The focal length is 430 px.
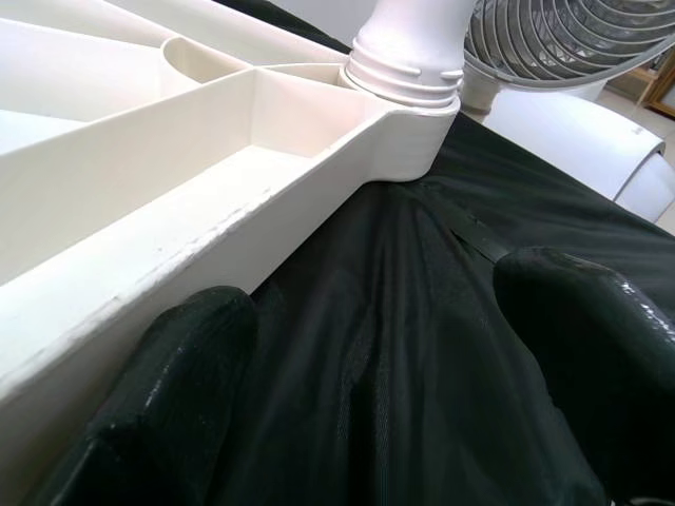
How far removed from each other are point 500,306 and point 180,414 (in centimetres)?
7.5

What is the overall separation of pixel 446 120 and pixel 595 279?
0.513 feet

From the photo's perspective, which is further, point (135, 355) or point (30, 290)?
point (30, 290)

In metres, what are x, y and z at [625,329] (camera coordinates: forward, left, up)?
(0.064, -0.043, -0.012)

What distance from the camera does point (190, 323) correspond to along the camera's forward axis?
72 millimetres

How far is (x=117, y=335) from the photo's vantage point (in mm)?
73

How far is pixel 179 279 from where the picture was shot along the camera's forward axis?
0.08 metres

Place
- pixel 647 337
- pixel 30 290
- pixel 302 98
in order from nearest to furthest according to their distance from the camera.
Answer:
pixel 647 337
pixel 30 290
pixel 302 98

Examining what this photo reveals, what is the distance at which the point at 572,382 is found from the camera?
75mm

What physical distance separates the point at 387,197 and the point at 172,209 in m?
0.10

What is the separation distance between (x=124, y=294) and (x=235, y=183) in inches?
4.62

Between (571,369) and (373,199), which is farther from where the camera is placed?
(373,199)

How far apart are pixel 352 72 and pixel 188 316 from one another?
0.17 meters

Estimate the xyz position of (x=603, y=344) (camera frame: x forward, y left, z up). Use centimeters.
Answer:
(6.6, -4.1, -1.5)

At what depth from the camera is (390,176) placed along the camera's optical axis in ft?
0.72

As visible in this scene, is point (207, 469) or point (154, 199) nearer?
point (207, 469)

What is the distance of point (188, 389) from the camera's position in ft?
0.22

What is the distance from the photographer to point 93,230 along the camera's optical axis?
0.14 metres

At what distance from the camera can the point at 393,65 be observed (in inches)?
7.83

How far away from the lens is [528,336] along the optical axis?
0.296 feet

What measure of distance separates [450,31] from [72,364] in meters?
0.20

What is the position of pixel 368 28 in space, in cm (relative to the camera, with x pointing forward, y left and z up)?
(20.7, -1.5, 10.6)

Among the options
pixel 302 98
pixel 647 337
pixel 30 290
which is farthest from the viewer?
pixel 302 98
